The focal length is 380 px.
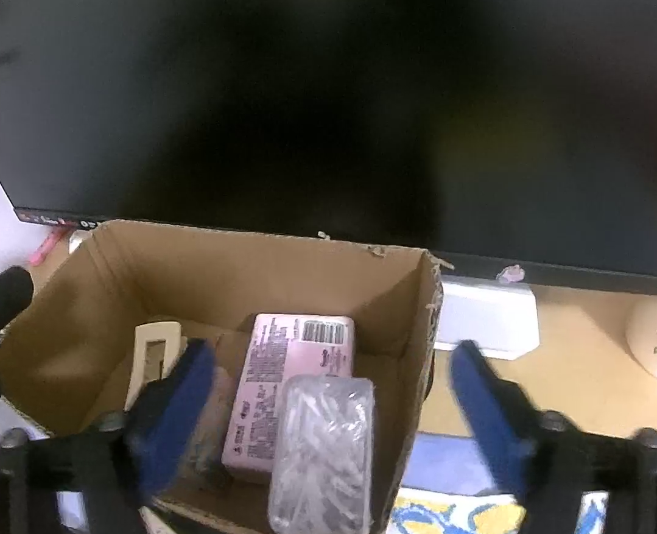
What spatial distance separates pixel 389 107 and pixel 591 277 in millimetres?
160

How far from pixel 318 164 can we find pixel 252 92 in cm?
4.8

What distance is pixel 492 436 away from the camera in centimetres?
7.8

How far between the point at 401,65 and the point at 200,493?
0.261m

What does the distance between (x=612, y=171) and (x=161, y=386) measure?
0.664ft

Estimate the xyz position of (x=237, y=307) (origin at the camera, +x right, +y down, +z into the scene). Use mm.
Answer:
(-67, 30, 271)

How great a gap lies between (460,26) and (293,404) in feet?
0.491

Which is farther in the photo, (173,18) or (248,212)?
(248,212)

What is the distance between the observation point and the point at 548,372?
0.254 m

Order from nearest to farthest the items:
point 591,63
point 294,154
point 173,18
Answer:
point 591,63
point 173,18
point 294,154

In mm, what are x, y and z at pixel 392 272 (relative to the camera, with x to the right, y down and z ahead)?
(37, 3, 216)

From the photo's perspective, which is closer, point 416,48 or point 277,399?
point 416,48

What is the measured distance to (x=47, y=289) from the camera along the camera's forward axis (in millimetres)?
198

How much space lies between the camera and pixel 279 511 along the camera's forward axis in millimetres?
97

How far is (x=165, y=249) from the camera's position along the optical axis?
9.63 inches

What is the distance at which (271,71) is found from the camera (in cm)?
14.8

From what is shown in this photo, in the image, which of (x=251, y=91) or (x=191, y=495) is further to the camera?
(x=191, y=495)

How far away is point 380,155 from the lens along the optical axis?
6.68 inches

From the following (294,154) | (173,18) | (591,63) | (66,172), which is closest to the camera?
(591,63)

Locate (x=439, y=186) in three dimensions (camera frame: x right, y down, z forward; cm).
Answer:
(5.4, -3.9, 17.5)

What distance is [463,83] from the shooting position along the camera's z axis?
134mm

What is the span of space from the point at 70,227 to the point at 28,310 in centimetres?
11.8

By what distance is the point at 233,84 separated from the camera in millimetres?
157
